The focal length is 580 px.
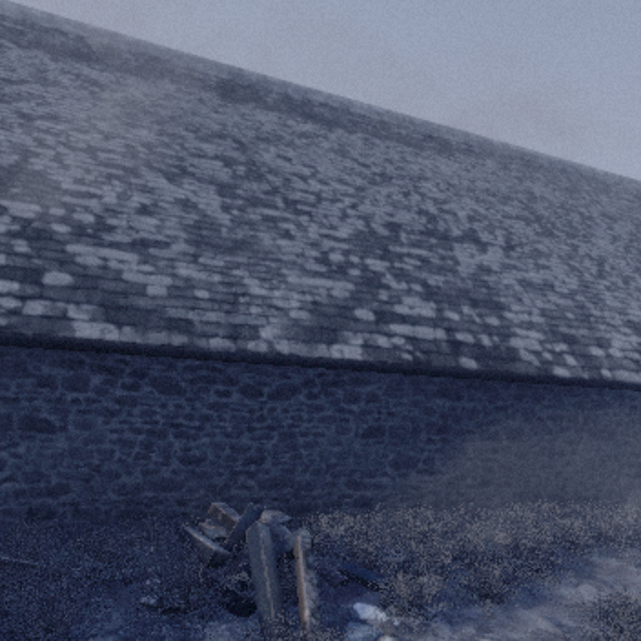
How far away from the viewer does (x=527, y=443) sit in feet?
33.8

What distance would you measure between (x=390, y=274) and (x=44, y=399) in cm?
600

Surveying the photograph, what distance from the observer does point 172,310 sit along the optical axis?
8.80 m

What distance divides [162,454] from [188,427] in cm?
51

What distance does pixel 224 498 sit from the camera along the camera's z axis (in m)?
8.72

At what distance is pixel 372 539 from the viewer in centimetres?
775

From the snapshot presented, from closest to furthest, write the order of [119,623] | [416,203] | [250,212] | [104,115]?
[119,623] → [250,212] → [104,115] → [416,203]

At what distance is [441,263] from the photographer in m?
11.8

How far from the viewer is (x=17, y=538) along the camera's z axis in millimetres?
7262

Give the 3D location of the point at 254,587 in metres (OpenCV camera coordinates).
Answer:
(-0.76, 3.10, 6.56)

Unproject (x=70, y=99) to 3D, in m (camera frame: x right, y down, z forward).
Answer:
(-4.50, -3.97, 12.31)

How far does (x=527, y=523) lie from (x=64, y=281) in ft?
26.3

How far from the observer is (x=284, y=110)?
15001mm

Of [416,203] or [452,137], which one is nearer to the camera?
[416,203]

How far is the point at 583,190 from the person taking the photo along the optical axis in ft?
56.2

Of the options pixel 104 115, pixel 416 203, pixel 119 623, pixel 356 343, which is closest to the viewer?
pixel 119 623

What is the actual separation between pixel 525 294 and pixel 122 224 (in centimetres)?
759

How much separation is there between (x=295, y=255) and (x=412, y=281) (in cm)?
221

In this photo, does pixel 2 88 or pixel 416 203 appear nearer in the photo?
pixel 2 88

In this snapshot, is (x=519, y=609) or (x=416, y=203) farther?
(x=416, y=203)

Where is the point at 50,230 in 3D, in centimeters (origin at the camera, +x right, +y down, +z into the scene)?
(-380, -121, 933)

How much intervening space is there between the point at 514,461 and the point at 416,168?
7840 mm

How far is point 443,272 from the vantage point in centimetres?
1158
